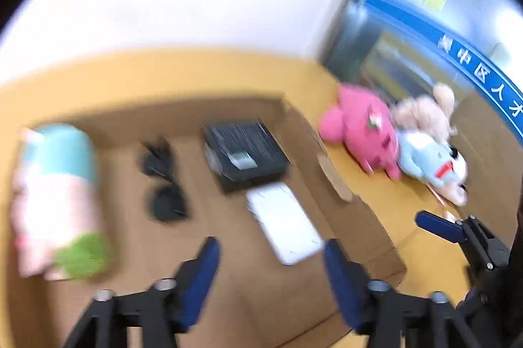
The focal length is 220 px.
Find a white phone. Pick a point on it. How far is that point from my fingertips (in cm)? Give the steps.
Where the fingertips would meet: at (269, 240), depth ≈ 13.1 cm
White phone: at (295, 239), depth ≈ 27.3 cm
Forward = object depth − fingertip depth = 27.3 − 13.1 = 14.2 cm
Right of the fingertips ≈ 3.2 cm
Down from the fingertips ≈ 3.7 cm
Total distance = √(forward² + right² + down²) = √(14.2² + 3.2² + 3.7²) = 15.0 cm
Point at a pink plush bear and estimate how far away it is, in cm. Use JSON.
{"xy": [359, 122], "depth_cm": 42.9}
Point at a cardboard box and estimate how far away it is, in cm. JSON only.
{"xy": [269, 316], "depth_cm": 22.0}
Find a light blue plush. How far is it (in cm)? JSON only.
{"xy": [421, 163], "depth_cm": 43.9}
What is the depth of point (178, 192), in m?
0.27
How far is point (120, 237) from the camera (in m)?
0.22
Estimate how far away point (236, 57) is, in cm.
67.0
